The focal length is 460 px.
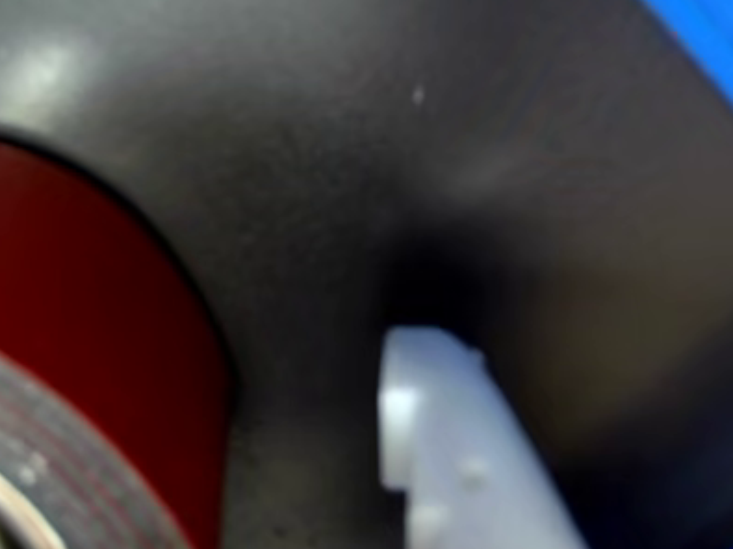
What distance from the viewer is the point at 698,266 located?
119 mm

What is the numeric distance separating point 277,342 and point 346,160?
49mm

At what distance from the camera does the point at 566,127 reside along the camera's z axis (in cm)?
10.6

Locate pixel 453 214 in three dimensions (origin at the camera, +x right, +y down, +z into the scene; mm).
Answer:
(20, -14, 110)

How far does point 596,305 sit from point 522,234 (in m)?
0.03

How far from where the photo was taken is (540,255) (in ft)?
0.38

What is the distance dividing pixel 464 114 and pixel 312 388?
0.08 metres

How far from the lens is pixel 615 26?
10.0cm

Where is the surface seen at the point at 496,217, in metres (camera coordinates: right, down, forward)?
(0.030, -0.013, 0.111)

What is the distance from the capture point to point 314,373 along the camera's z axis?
12.0cm

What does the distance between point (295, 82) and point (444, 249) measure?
0.05 m

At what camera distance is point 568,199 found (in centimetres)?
11.1

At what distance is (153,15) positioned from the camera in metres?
0.09

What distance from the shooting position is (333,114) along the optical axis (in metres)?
0.10

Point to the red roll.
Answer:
(6,332)

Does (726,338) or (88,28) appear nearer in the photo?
(88,28)
